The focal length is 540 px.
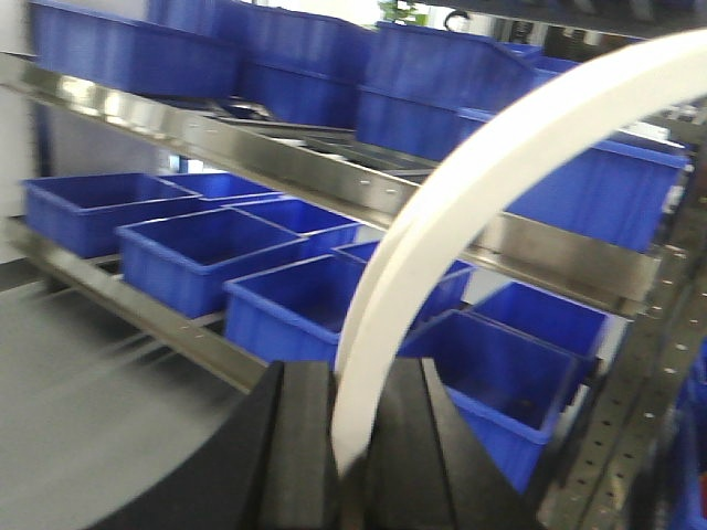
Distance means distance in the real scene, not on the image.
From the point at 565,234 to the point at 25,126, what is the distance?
5.726 feet

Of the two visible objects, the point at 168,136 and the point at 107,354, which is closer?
the point at 168,136

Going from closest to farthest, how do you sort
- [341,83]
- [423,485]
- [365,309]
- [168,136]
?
[423,485]
[365,309]
[168,136]
[341,83]

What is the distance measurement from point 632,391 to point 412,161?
747 millimetres

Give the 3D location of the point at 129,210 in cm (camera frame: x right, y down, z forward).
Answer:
(-67.3, -9.7, 173.3)

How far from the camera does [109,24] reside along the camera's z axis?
1.345 meters

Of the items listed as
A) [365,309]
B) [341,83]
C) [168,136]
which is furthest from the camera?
[341,83]

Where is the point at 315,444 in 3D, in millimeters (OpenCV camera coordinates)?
(-4, 31, 84)

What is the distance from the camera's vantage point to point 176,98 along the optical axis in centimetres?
153.3

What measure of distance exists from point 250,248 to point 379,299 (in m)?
1.818

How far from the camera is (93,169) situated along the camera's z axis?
204.1cm

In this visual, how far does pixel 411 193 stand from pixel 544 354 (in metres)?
0.713

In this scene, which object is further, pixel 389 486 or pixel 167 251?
pixel 167 251

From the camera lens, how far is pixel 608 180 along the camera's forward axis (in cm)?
86.3

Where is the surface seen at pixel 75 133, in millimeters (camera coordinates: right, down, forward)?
(-948, -384, 1950)

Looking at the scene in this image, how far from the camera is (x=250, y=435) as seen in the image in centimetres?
8.2

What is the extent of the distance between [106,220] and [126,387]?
512 mm

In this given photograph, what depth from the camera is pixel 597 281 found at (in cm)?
85.8

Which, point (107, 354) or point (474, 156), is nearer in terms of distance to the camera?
point (474, 156)

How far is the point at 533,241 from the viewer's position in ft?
2.904

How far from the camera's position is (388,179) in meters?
0.995

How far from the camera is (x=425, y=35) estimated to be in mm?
1423

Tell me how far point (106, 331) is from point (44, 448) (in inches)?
21.03
